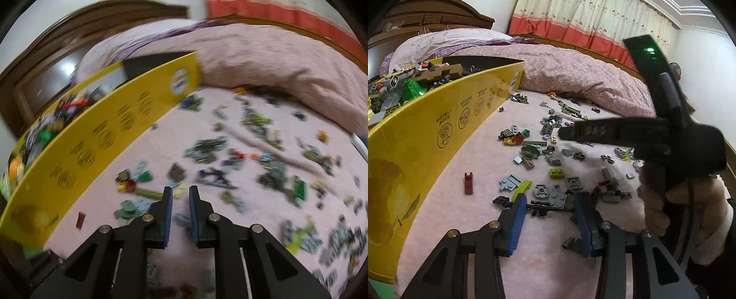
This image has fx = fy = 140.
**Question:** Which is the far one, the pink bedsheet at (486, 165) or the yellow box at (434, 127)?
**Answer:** The pink bedsheet

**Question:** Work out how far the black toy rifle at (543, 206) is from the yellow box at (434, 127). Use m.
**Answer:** 0.119m

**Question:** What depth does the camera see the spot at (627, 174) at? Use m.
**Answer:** 0.185m

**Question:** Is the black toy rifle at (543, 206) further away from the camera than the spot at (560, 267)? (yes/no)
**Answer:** Yes

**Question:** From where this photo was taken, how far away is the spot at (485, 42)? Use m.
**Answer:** 0.414m

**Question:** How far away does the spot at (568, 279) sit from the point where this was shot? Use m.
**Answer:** 0.075m

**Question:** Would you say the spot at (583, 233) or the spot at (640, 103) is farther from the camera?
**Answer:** The spot at (640, 103)

